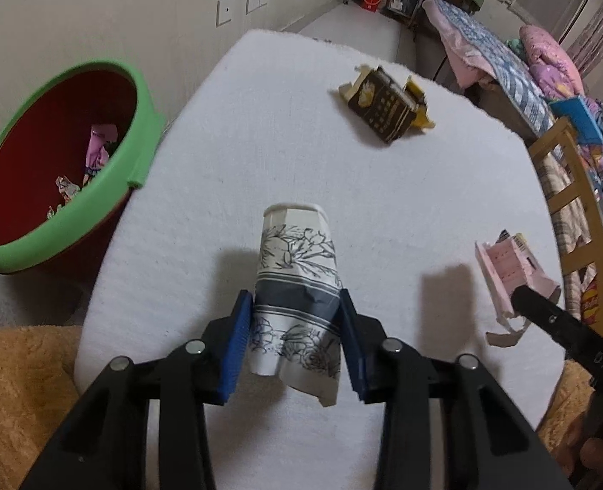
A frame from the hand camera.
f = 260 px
How far does the dark brown carton at [381, 106] lie from the point of view of this shot? 0.224 metres
Is it the case that the white table at [253, 133] lies farther from the camera than the spot at pixel [132, 301]? (yes/no) yes
Which of the spot at pixel [166, 324] or the spot at pixel [339, 137] is the shorter distance from the camera? the spot at pixel [166, 324]
the depth at the crushed white paper cup at [296, 278]? 0.113 metres
Would the spot at pixel [224, 280] be more than 0.07 metres from the camera in this shot? (yes/no) yes
i need the depth for the spot at pixel [153, 140] 0.177 metres
Not the pixel distance, the real one: how far is the crushed white paper cup at [296, 278] from the white table at [253, 133]? 0.154 metres
